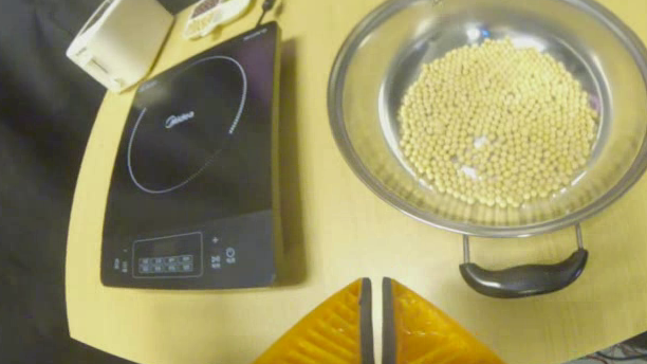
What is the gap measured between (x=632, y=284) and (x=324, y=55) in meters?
0.432

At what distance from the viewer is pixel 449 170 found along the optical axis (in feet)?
0.920

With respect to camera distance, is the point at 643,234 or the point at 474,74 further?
the point at 474,74

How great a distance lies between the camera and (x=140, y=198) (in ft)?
1.142

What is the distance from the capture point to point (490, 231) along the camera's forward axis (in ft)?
0.599

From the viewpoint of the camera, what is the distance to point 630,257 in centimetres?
18.1

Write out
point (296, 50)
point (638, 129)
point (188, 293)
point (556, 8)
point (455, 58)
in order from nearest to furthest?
point (638, 129) → point (556, 8) → point (455, 58) → point (188, 293) → point (296, 50)

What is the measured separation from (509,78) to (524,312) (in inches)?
9.63

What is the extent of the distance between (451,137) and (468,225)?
130 mm

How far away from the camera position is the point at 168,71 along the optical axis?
435 mm

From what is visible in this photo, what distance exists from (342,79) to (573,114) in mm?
215

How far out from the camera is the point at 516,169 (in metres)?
0.255

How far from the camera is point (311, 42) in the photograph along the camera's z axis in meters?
0.422

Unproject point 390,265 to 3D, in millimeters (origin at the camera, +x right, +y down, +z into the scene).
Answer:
(55, 81, 277)

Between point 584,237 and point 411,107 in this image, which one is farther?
point 411,107

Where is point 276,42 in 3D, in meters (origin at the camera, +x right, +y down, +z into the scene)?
(-0.061, -0.184, 0.369)

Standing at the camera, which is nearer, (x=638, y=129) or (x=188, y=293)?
(x=638, y=129)

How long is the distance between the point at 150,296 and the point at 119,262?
8.5 centimetres

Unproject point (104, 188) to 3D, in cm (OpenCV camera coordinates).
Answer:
(-37.5, 2.4, 49.1)

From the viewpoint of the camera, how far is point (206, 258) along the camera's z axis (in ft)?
0.923

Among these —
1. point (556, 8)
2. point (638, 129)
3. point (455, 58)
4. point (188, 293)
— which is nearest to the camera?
point (638, 129)

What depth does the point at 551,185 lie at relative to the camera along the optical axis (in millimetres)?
236

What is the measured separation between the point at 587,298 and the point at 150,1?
0.889 m
